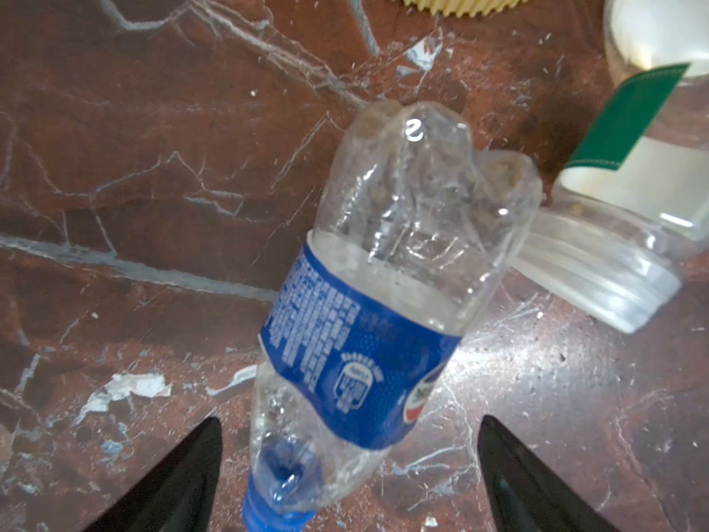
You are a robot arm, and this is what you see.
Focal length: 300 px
Need to align with the crushed blue-labelled bottle seen at <361, 390>: what's my horizontal and vertical correction, in cm?
0.4 cm right / 2.2 cm up.
how much to move the arm left or right and up or down so it lines up with the label seen at <361, 359>
(Unit: cm)
0.4 cm right / 3.0 cm up.
